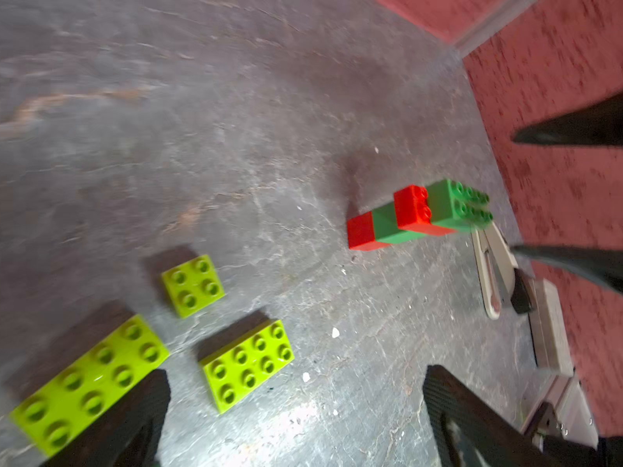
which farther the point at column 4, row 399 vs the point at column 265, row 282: the point at column 265, row 282
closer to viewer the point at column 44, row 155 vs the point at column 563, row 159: the point at column 44, row 155
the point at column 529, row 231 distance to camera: 66.1 cm
